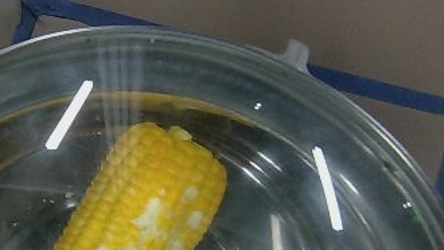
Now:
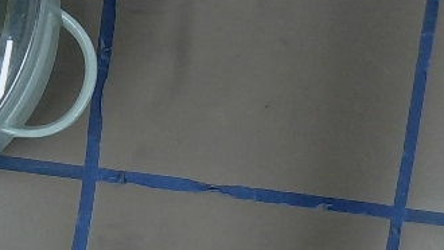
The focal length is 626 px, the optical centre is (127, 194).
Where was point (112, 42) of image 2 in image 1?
out of view
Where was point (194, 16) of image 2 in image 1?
out of view
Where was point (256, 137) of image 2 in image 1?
out of view
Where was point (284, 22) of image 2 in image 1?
out of view
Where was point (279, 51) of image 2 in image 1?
out of view
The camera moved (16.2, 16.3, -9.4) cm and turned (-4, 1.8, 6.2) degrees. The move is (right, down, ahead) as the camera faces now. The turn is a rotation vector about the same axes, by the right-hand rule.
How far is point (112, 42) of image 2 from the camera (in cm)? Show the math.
In image 1: out of view, so can't triangulate
Depth ≈ 45.1 cm
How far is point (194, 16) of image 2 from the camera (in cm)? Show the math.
In image 1: out of view, so can't triangulate
Depth ≈ 45.3 cm
